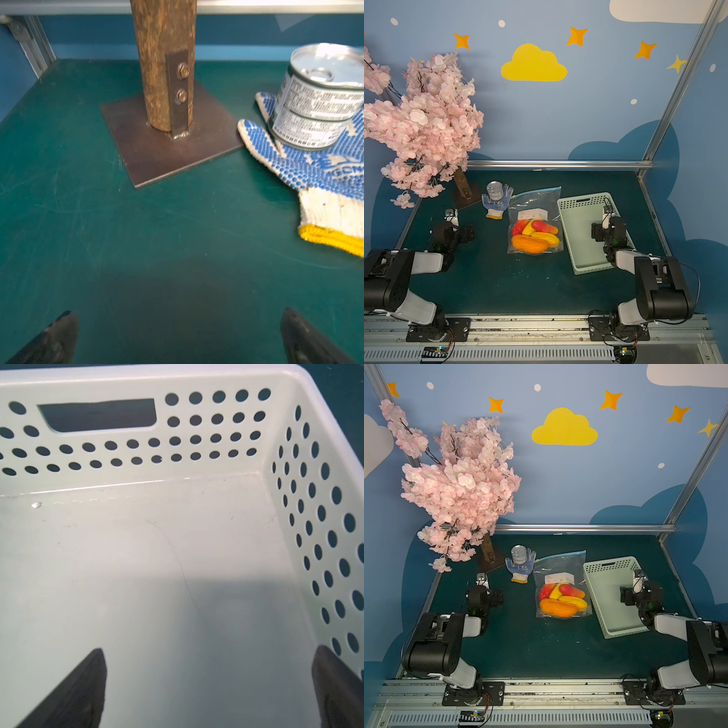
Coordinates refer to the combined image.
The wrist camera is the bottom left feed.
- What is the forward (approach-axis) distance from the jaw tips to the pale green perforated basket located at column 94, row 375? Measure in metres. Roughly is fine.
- I'd say 0.10 m.
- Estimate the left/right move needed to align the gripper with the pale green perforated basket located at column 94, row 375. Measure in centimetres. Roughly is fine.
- 6 cm left or so.
